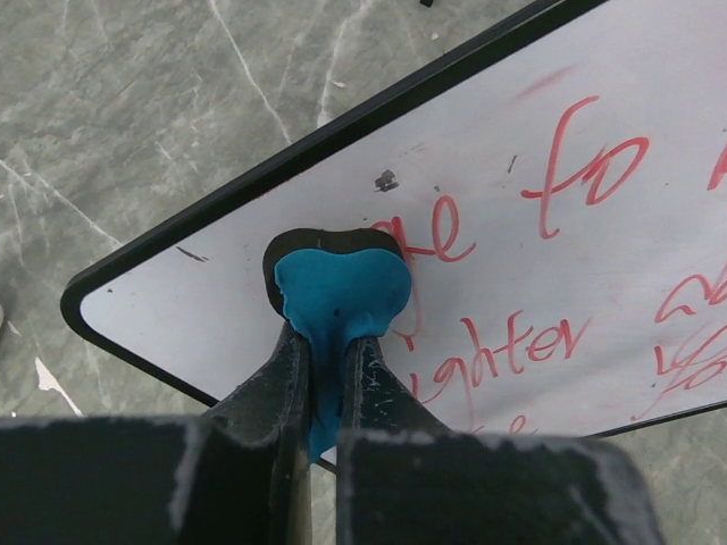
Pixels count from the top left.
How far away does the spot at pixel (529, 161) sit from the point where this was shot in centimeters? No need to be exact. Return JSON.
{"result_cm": 12}
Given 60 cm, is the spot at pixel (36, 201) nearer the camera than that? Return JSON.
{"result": true}
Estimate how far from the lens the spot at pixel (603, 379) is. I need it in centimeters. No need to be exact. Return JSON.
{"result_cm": 19}
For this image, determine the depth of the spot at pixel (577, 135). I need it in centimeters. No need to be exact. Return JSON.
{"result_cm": 12}
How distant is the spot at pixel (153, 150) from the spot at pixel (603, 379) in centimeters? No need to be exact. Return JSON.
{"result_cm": 29}
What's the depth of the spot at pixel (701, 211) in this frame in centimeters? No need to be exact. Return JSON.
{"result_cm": 14}
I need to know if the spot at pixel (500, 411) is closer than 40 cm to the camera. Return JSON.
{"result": true}
